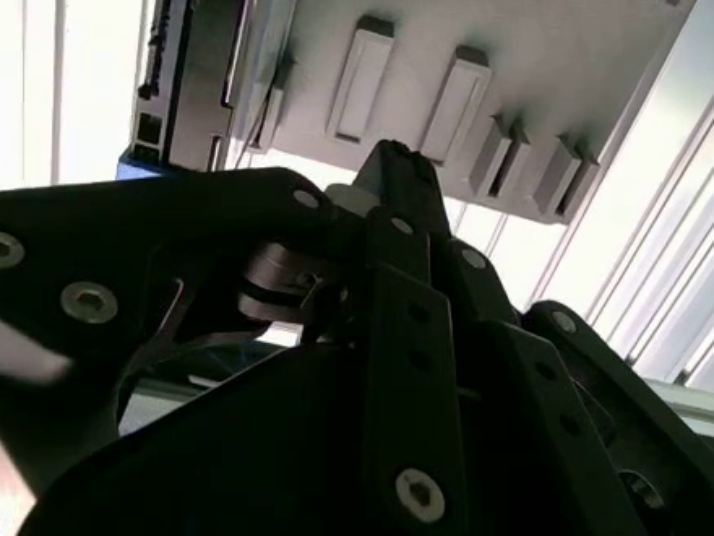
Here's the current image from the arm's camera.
what is distance of point [343, 138] to the camera
Give it in inches.
Approx. 12.2 inches.
Which is the far one, the disk at [215, 5] or point [588, 376]?
The disk at [215, 5].
Relative to the camera, is the plate at [547, 23] nearer than point [227, 117]? (yes/no)
No.
Which is nearer to the camera, would you say: point [435, 184] or point [513, 276]?
Point [435, 184].
Tell me if point [357, 163] is nearer to the camera than 7.6 inches. (yes/no)
No.
Can you estimate how far the disk at [215, 5] is from point [343, 138] (inches)?
Approx. 6.6 inches.
Distance of point [5, 374] from the lens (inches)?
Approx. 2.9 inches.
